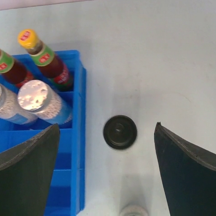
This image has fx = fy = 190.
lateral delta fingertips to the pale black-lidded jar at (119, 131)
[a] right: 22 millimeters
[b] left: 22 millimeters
[a]
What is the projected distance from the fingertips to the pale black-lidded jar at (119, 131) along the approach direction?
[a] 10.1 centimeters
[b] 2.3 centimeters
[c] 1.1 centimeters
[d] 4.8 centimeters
[a]
